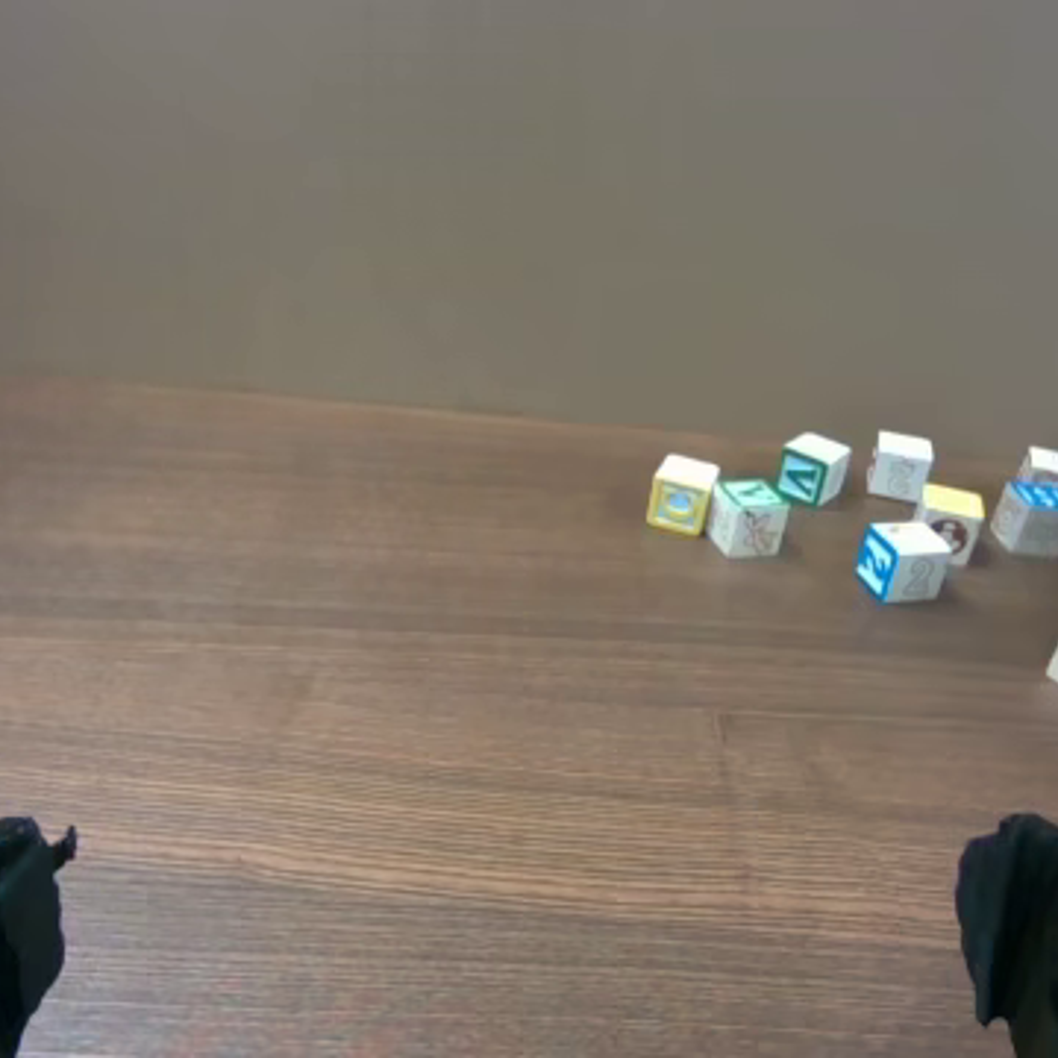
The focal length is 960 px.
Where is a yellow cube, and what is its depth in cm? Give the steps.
Position in the image: (689, 474)
Edge pixels: (669, 531), (690, 460)
Size in the image = √((690 - 669)² + (531 - 460)²) = 74 px
Actual size ≈ 4.0 cm
Distance = focal length × actual size / size in the image = 960 × 4.0 / 74 = 51.9 cm
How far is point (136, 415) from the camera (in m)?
0.593
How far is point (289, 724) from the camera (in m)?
0.363
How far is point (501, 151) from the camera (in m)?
0.556
